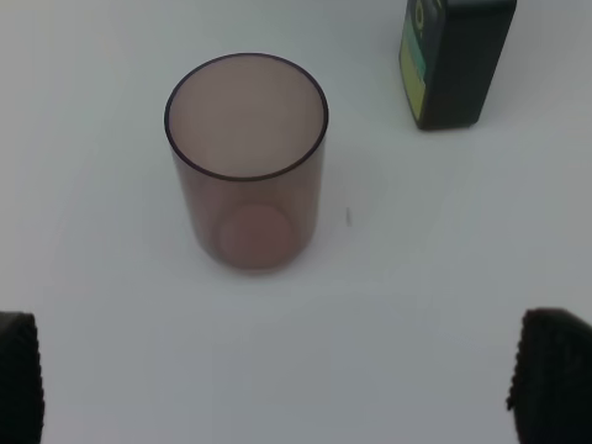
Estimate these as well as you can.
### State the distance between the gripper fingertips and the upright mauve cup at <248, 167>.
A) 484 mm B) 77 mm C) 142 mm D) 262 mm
D) 262 mm

